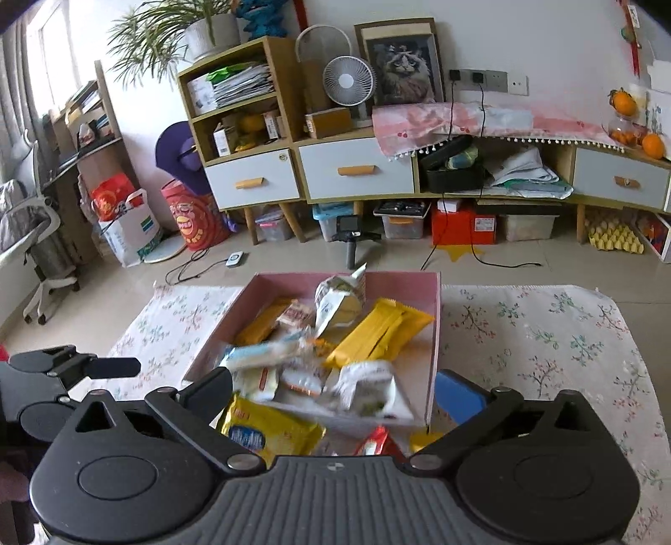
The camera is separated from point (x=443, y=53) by 81 cm.
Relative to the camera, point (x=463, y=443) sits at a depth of 6 cm.
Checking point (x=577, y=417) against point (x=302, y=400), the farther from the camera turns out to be point (x=302, y=400).
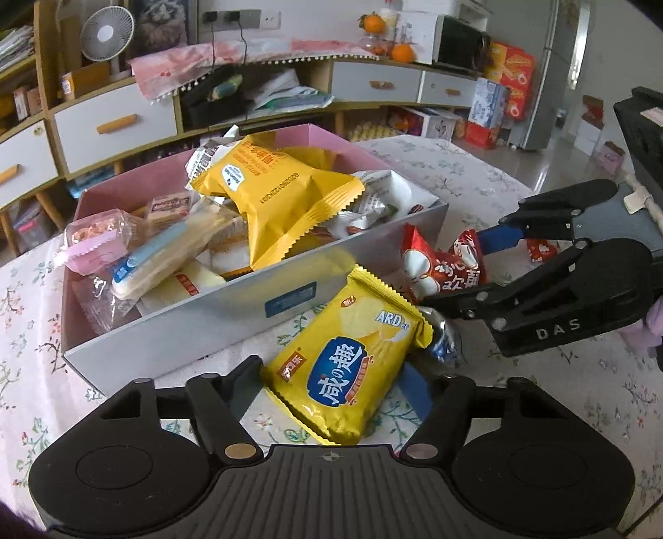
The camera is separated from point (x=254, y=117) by 85 cm.
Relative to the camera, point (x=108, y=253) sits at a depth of 13 cm.
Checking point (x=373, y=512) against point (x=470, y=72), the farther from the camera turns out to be point (x=470, y=72).
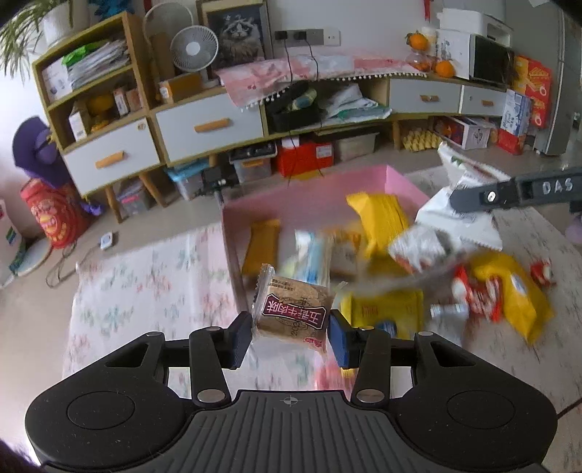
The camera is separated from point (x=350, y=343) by 10 cm.
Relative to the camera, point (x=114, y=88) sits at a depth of 75 cm.
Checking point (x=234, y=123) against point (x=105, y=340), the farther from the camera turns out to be point (x=234, y=123).
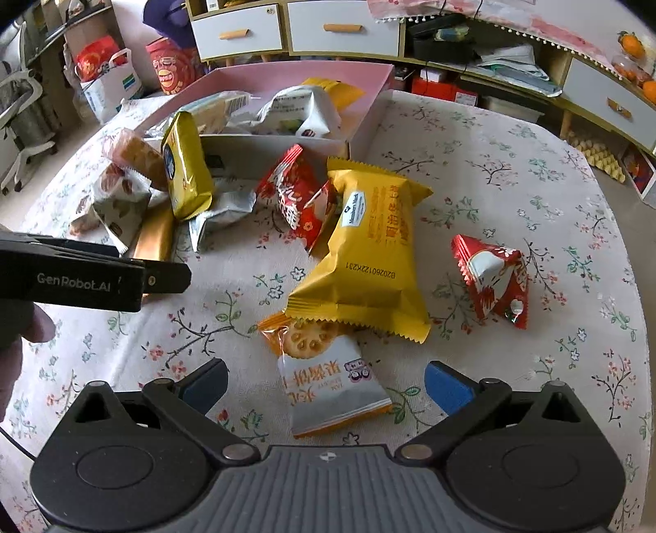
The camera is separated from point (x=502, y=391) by 8 cm.
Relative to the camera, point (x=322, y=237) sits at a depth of 19 cm.
